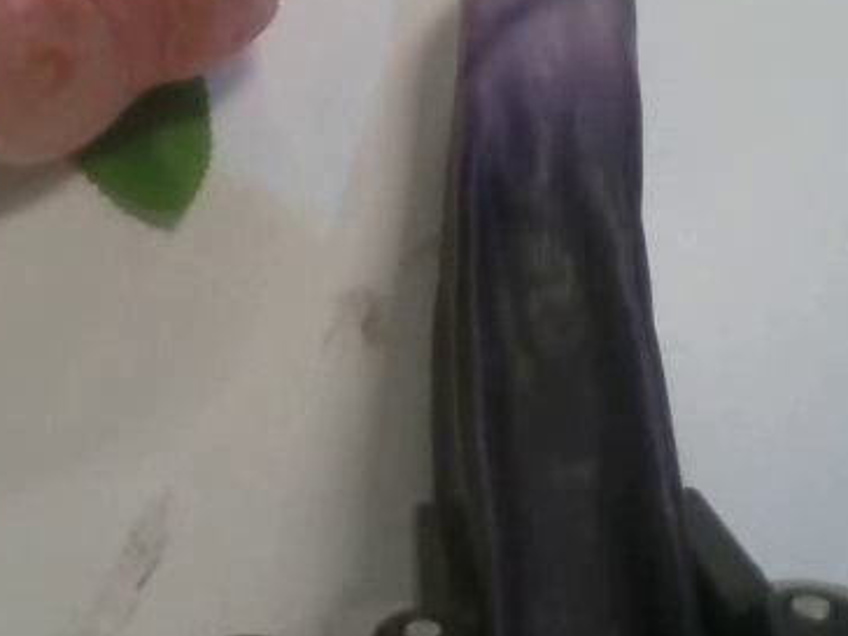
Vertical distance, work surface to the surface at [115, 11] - 0.045 m.
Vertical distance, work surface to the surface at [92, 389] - 0.000 m.
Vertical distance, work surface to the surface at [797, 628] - 0.106 m.
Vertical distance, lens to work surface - 0.238 m.
